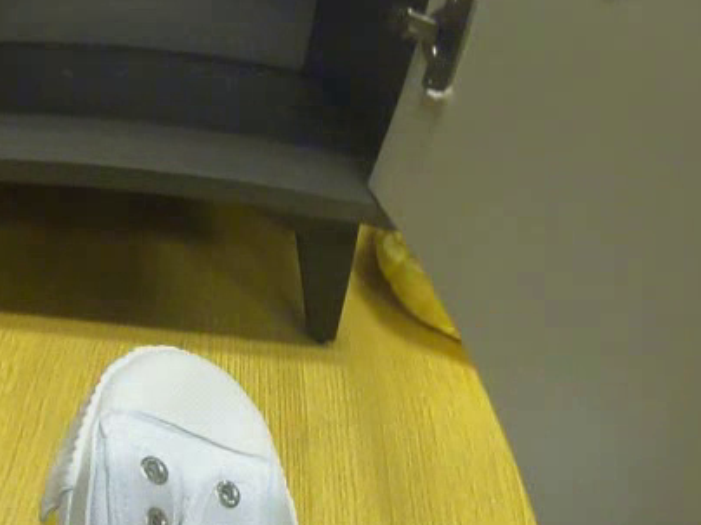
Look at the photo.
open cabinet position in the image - (101, 151)
